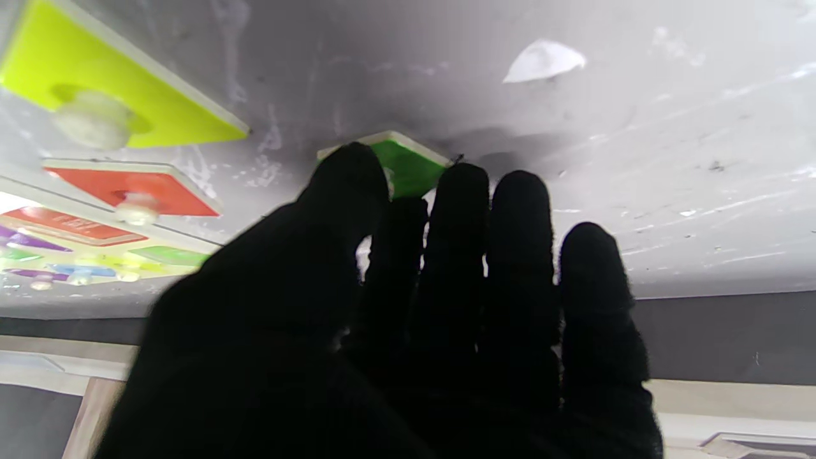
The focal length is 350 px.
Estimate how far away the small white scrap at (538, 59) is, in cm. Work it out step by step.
True span: about 1.4 cm
Edges: (512, 63), (581, 53)
Span in the image = sqrt((581 - 512)^2 + (63 - 53)^2) = 70 px
Distance = focal length * true span / span in the image = 350 * 1.4 / 70 = 7.0 cm
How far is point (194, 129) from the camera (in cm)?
9.4
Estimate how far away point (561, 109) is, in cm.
9.1
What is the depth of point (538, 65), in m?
0.077
